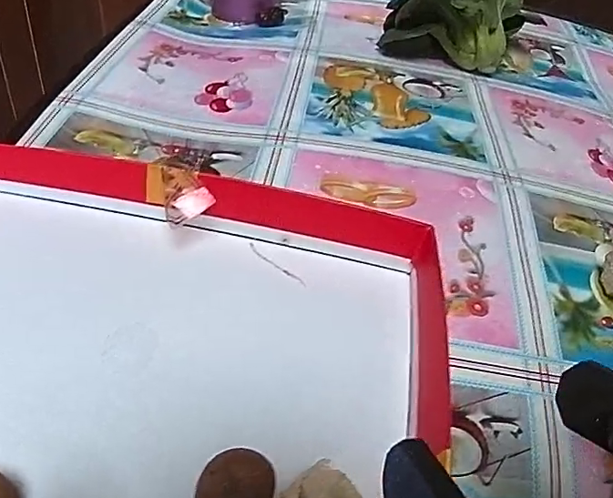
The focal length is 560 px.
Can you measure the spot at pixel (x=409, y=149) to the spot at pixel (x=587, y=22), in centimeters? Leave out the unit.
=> 118.0
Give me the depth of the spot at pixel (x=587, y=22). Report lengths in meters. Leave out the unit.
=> 1.190
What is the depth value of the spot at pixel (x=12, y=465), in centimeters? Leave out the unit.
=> 15.9
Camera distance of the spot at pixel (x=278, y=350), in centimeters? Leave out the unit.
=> 21.6
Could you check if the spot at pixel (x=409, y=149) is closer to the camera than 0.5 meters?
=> Yes
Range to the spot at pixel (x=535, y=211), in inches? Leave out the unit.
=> 12.4
